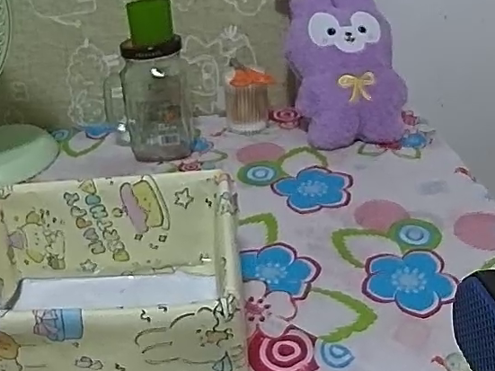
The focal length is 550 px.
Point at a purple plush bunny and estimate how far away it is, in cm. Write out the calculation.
Location: (340, 38)
Endpoints: (298, 75), (391, 56)
Apparent size = sqrt((391 - 298)^2 + (75 - 56)^2) = 95 px
Actual size: about 11.8 cm
Distance = focal length * actual size / apparent size = 550 * 11.8 / 95 = 68.3 cm
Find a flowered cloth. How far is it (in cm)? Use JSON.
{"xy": [359, 240], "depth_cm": 46.8}
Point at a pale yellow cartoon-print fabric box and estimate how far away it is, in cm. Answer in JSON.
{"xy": [164, 357], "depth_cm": 27.8}
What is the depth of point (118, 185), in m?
0.408
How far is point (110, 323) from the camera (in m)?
0.268
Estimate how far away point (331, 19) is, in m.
0.668
